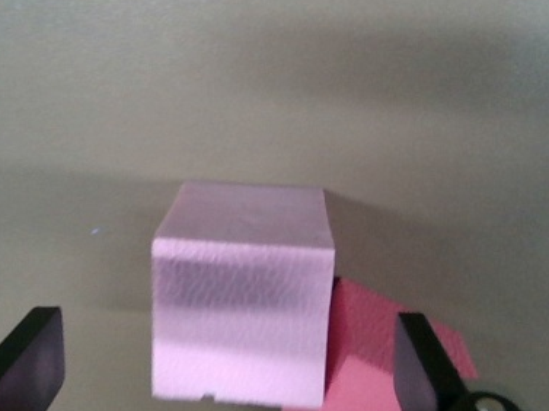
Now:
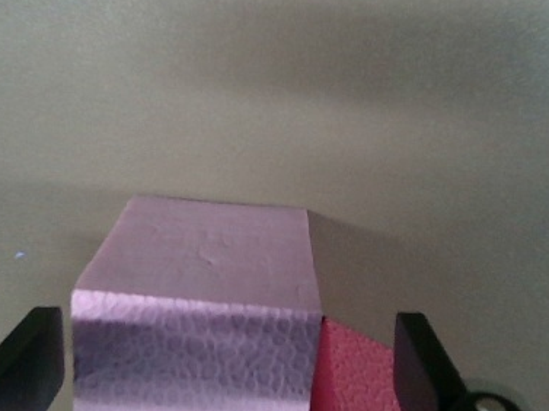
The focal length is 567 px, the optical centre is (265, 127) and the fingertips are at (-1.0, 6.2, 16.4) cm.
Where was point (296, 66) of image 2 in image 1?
[312, 76]
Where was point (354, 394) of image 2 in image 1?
[363, 327]
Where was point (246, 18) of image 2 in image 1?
[272, 39]
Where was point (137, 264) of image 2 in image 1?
[197, 223]
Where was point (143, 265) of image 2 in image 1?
[201, 224]
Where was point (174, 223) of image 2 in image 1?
[220, 198]
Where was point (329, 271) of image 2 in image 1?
[344, 239]
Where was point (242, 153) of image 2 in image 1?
[271, 145]
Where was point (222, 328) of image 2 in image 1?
[262, 264]
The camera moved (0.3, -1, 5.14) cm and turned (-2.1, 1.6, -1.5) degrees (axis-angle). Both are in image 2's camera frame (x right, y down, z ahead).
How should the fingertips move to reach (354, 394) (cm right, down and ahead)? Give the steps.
Match in image 1: (363, 327)
Lens distortion: small
Without the rotation = (363, 327) rotated by (2.1, -1.6, 1.5) degrees = (341, 305)
Disparity in y = 305 - 394 = -89 px
Pixels from centre = 305 - 127 = 178 px
Depth = (focal length * move down - pixels from centre * move ahead) / disparity = (567 * (-1) - 178 * 5.14) / (-89) = (-567 - 914.92) / (-89) = -1481.92 / (-89) = 16.7 cm
Right of the camera = (x - centre x) * depth / focal length = (354 - 265) * 16.7 / 567 = 2.6 cm
Down from the camera = (y - centre y) * depth / focal length = (394 - 127) * 16.7 / 567 = 7.9 cm
From the fingertips = (right, down, depth) - fingertips = (2.6, 7.9, 16.7) - (-1.0, 6.2, 16.4) = (3.6, 1.7, 0.3) cm
Between the fingers? maybe
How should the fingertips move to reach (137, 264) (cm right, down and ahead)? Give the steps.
Match in image 1: (197, 223)
Lens distortion: small
Without the rotation = (197, 223) rotated by (2.1, -1.6, 1.5) degrees = (179, 200)
Disparity in y = 200 - 264 = -64 px
Pixels from centre = 200 - 127 = 73 px
Depth = (focal length * move down - pixels from centre * move ahead) / disparity = (567 * (-1) - 73 * 5.14) / (-64) = (-567 - 375.22) / (-64) = -942.22 / (-64) = 14.7 cm
Right of the camera = (x - centre x) * depth / focal length = (137 - 265) * 14.7 / 567 = -3.3 cm
Down from the camera = (y - centre y) * depth / focal length = (264 - 127) * 14.7 / 567 = 3.6 cm
From the fingertips = (right, down, depth) - fingertips = (-3.3, 3.6, 14.7) - (-1.0, 6.2, 16.4) = (-2.3, -2.6, -1.7) cm
Between the fingers? no
